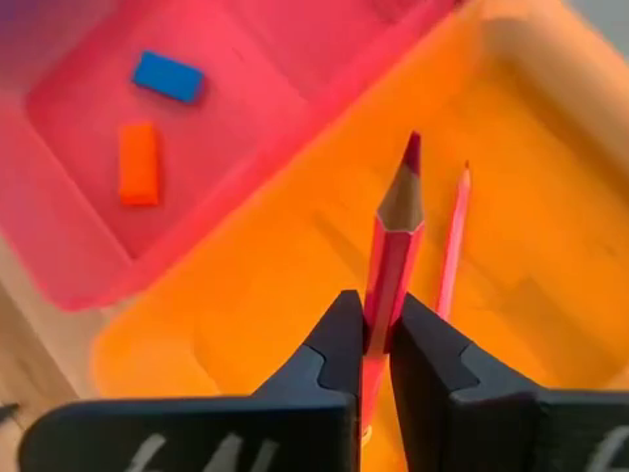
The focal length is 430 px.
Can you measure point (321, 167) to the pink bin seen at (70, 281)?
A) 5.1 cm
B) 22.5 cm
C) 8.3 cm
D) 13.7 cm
D
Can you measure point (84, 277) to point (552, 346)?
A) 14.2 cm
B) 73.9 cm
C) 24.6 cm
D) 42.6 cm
C
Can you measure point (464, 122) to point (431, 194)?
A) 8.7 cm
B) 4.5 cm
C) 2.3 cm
B
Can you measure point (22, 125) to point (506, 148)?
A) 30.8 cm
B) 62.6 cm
A
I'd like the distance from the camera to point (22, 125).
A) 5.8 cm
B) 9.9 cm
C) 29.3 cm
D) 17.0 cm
C
